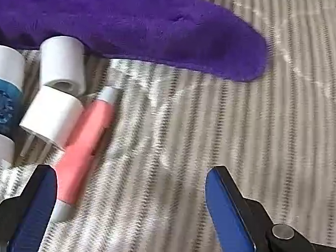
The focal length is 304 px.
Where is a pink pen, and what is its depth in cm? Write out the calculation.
Location: (84, 148)
Edges: (65, 147), (95, 160)
Apparent size = √((95 - 65)² + (160 - 147)²) = 33 px
Real size ≈ 1.9 cm
Depth = focal length · real size / apparent size = 304 · 1.9 / 33 = 17.5 cm
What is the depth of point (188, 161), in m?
0.169
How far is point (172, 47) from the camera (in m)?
0.175
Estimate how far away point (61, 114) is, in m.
0.167
